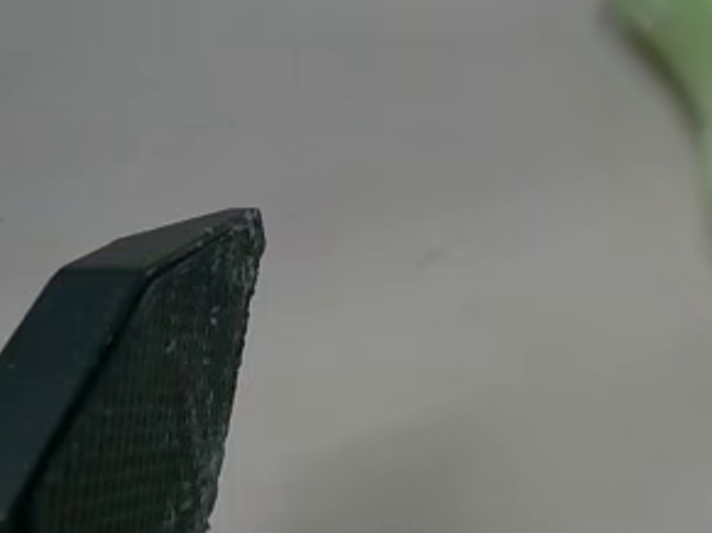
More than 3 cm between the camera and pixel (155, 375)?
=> Yep.
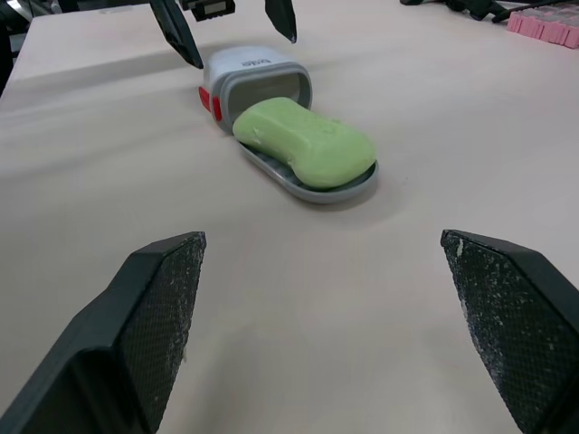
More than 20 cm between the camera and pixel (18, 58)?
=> Yep.
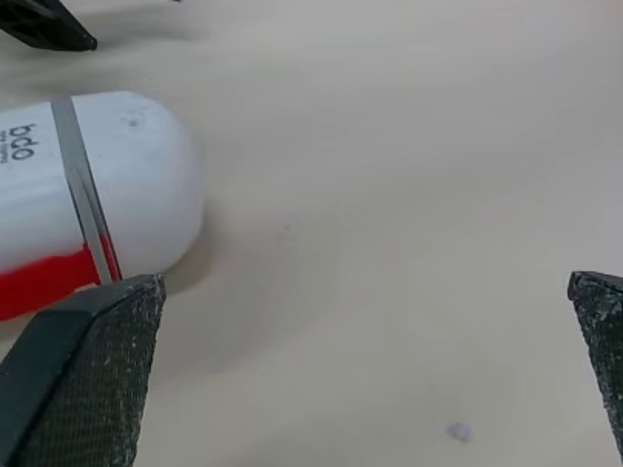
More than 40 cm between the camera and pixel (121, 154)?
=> Nope.
